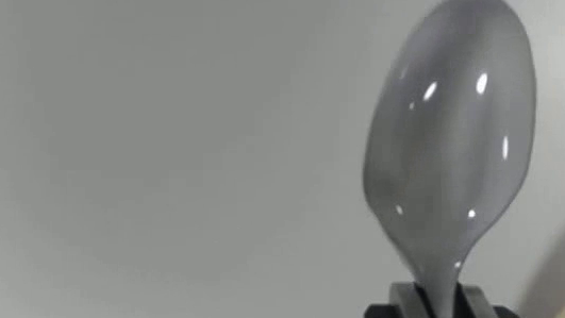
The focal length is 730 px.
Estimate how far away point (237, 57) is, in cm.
29.0
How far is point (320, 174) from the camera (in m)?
0.303
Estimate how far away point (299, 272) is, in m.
0.315
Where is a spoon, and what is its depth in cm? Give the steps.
Position in the image: (449, 138)
Endpoints: (372, 120), (518, 189)
Span in pixels = √((518 − 372)² + (189 − 120)²) = 161 px
Physical span ≈ 3.8 cm
Depth = focal length × physical span ÷ span in pixels = 730 × 3.8 ÷ 161 = 17.2 cm
